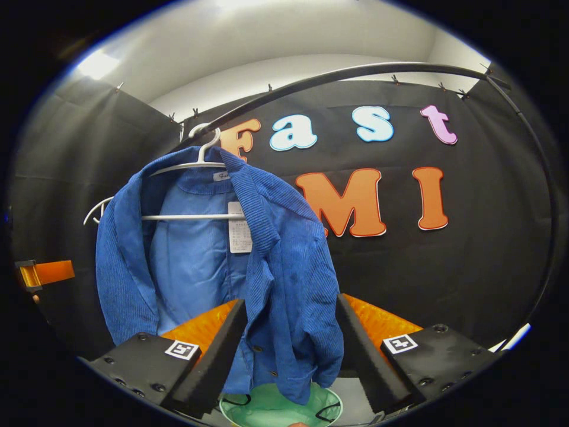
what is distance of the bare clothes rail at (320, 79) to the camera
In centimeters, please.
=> 18.2 cm.
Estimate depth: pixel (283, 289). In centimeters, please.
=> 28.0 cm.
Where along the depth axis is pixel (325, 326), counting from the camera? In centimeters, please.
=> 25.6 cm.
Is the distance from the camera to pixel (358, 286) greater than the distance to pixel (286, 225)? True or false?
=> True.
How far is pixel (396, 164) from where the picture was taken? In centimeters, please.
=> 68.2 cm.
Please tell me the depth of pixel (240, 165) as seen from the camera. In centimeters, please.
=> 28.1 cm.
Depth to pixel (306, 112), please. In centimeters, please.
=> 82.9 cm.
